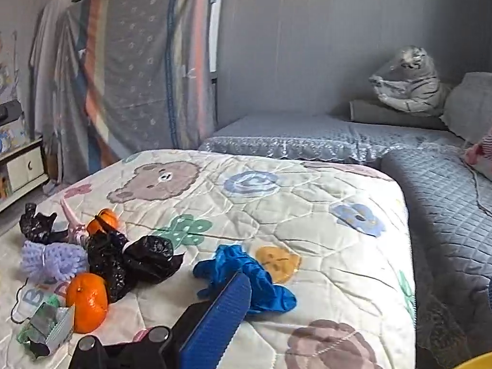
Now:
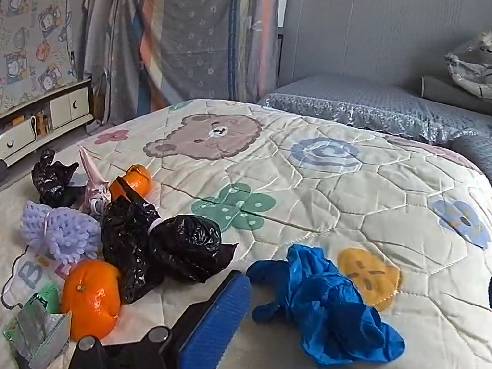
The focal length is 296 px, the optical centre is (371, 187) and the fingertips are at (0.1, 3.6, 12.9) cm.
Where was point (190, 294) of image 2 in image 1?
[156, 290]
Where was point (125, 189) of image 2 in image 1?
[101, 224]
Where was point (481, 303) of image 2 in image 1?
[368, 274]
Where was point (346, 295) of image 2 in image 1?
[253, 269]
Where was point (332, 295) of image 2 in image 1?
[244, 269]
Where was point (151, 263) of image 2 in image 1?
[127, 270]
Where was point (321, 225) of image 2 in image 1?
[245, 235]
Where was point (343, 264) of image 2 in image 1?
[259, 257]
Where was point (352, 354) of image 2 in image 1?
[259, 306]
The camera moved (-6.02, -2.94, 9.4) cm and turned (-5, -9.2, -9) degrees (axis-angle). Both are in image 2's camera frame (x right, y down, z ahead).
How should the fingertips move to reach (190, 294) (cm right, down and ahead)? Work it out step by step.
Match in image 1: (156, 290)
Lens distortion: large, but it has little effect on this depth
Without the rotation = (156, 290) rotated by (5, 9.2, 9) degrees = (215, 226)
Disparity in y = 226 - 294 = -68 px
Pixels from centre = 226 - 187 = 39 px
Depth = (focal length * move down - pixels from centre * move ahead) / disparity = (296 * (-2.94) - 39 * 9.4) / (-68) = (-870.24 - 366.6) / (-68) = -1236.84 / (-68) = 18.2 cm
Right of the camera ≈ -13.6 cm
Down from the camera ≈ 8.0 cm
From the fingertips = (right, down, depth) - fingertips = (-13.6, 8.0, 18.2) - (0.1, 3.6, 12.9) = (-13.7, 4.4, 5.3) cm
Would closing now pinch that exact spot? no
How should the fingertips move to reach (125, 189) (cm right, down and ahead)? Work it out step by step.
Match in image 1: (101, 224)
Lens distortion: too large to triangulate
Estimated depth ≈ 20.5 cm
Right of the camera ≈ -22.9 cm
Down from the camera ≈ 0.1 cm
From the fingertips = (right, down, depth) - fingertips = (-22.9, 0.1, 20.5) - (0.1, 3.6, 12.9) = (-23.0, -3.5, 7.6) cm
Would closing now pinch that exact spot? no
